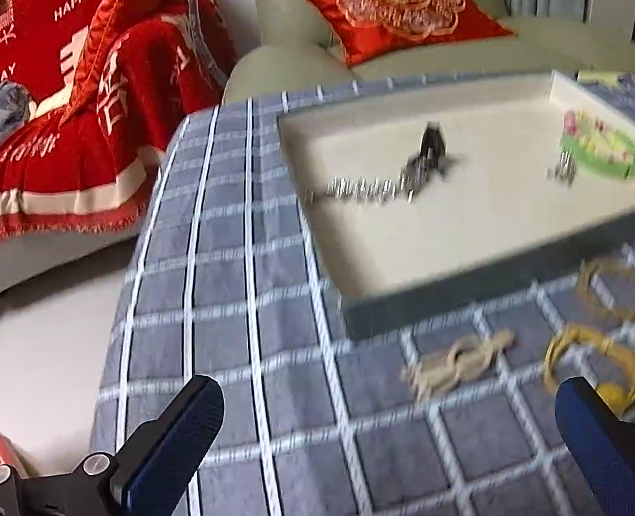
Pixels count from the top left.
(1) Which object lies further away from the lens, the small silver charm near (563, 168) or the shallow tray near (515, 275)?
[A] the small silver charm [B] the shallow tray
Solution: A
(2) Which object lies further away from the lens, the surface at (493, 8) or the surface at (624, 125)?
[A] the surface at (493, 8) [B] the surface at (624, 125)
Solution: A
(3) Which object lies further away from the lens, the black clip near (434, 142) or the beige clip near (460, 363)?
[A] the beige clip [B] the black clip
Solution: B
